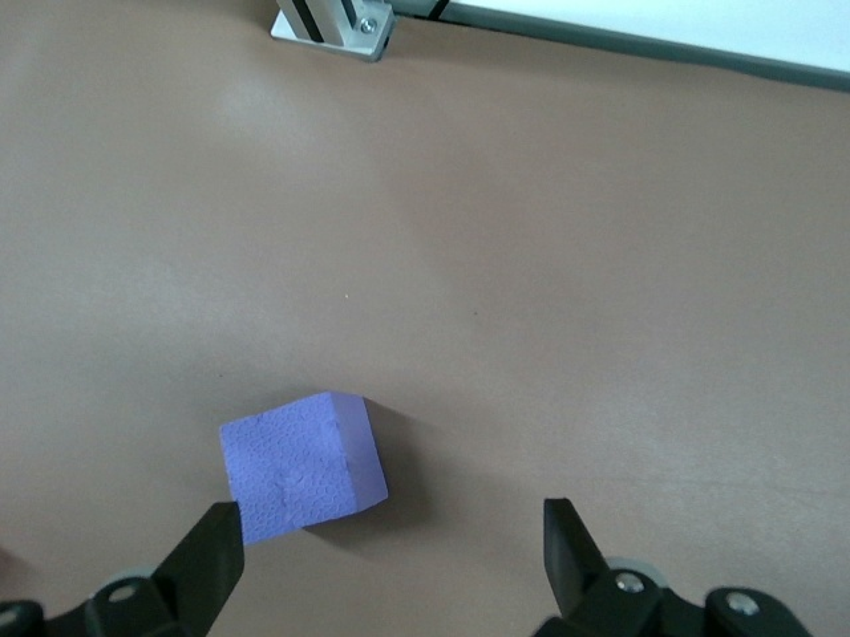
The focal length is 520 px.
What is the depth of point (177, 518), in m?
0.30
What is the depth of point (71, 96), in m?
0.38
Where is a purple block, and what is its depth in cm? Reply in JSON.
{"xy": [302, 463], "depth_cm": 23.8}
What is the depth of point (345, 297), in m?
0.32
